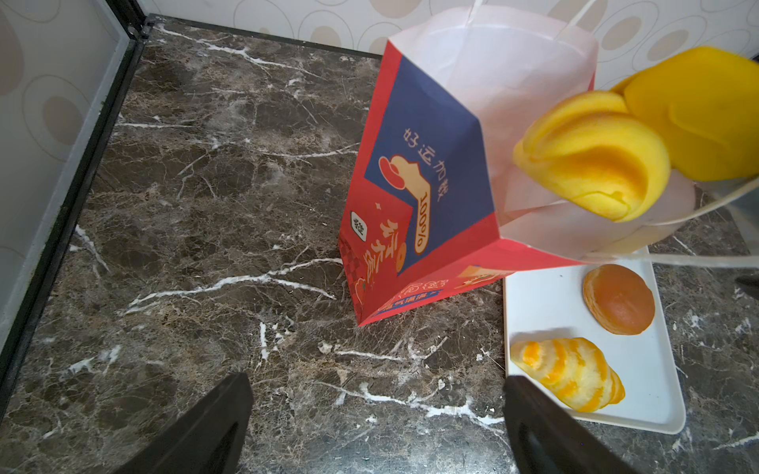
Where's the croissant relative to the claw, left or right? right
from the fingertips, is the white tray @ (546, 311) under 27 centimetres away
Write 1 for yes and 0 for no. 0
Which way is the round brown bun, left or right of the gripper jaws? right
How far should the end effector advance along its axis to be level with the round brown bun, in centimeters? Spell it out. twenty-four centimetres
